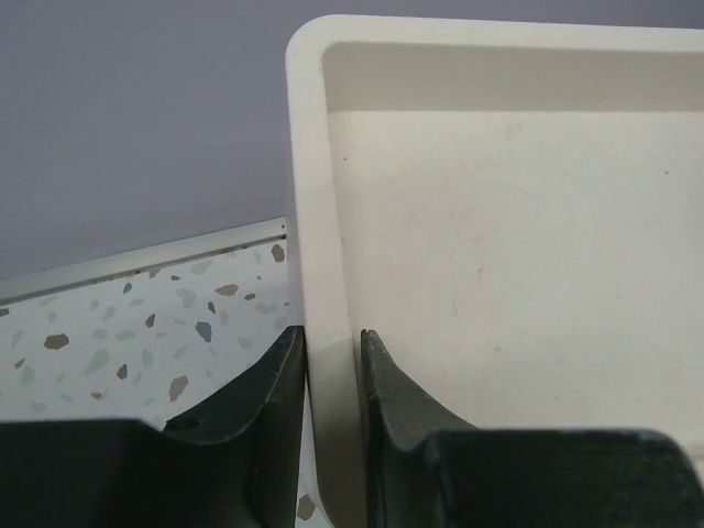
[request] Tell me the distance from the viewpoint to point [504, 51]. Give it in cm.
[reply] 18.3 centimeters
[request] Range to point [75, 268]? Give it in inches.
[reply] 15.7 inches
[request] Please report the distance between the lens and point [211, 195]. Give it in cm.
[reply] 41.5 centimeters
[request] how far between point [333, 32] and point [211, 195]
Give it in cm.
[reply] 27.9 centimeters
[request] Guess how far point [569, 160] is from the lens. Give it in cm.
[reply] 20.8 centimeters
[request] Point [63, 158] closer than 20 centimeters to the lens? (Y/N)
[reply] N
